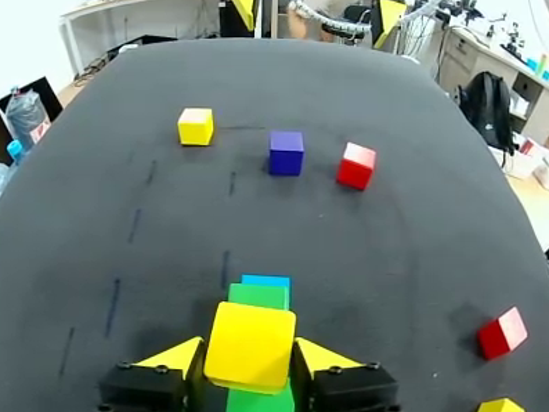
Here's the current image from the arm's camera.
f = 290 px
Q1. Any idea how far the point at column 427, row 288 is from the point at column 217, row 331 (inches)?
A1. 7.6

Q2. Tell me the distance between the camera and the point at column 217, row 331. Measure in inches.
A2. 3.7

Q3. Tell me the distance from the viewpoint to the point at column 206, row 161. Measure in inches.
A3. 11.4

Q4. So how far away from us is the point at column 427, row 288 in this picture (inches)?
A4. 8.4

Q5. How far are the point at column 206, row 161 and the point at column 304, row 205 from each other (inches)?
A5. 4.3

